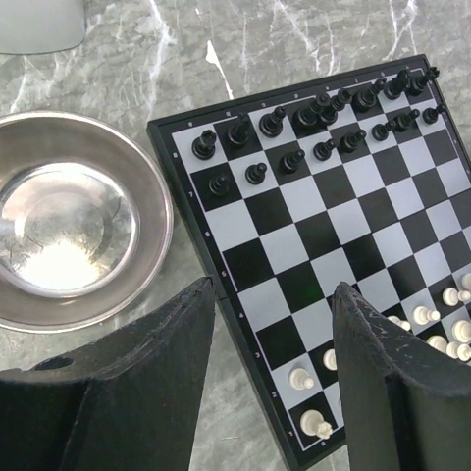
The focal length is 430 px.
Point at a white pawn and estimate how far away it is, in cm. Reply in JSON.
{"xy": [301, 380], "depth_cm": 30.8}
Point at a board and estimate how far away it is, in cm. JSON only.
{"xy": [373, 220], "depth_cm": 36.6}
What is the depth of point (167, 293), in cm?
31.3
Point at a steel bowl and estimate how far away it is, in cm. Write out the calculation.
Pixel: (44, 221)
Opposite edges: (44, 112), (44, 332)
Size in the image = 332 - 112 = 220 px
Actual size ~ 13.7 cm
Distance from the camera = focal length * actual size / size in the image = 430 * 13.7 / 220 = 26.8 cm
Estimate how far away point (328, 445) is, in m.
0.321
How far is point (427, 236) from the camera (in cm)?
38.4
